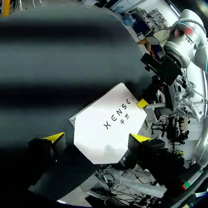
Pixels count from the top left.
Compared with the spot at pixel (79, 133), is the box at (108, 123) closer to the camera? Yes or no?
No

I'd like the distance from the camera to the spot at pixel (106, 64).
12.4 inches

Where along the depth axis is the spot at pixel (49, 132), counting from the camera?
6.8 inches

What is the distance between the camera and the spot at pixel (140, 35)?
111.9 inches

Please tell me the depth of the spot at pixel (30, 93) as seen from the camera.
6.1 inches

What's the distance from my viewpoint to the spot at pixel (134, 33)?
111.3 inches

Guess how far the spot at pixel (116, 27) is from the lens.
17.4 inches

